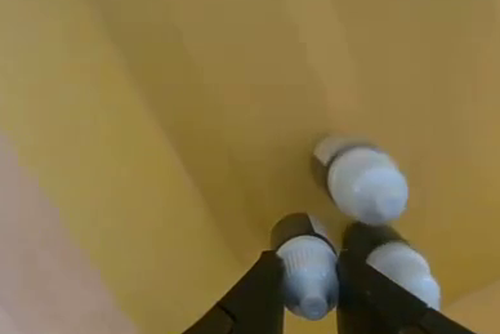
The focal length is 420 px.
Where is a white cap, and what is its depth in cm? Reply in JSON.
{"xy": [303, 244], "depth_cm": 10.4}
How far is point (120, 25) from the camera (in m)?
0.12
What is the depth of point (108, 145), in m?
0.13
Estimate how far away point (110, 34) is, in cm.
12.1
